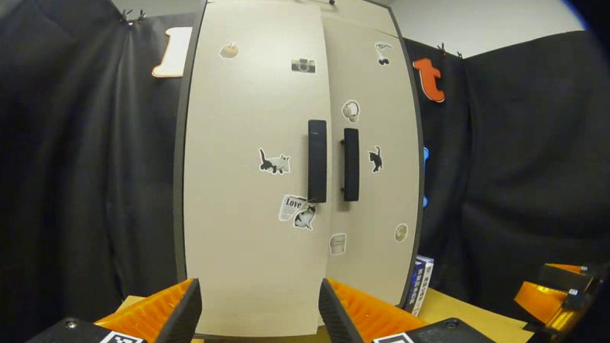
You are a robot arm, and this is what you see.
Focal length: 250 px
Q: How far is point 431,53 from where the picture was taken? No need to be exact.
A: around 398 mm
Q: For this image, is point 129,224 less than 220 mm away from the camera? Write 1 for yes and 0 for no.
A: 0
Q: I'm checking: point 450,200 further than 700 mm from the camera? Write 1 for yes and 0 for no.
A: 0
Q: What's the distance from my viewpoint to point 133,262? No need to be exact.
A: around 452 mm
Q: How far from the camera would you say point 135,178 is? No need to be exact.
A: around 449 mm
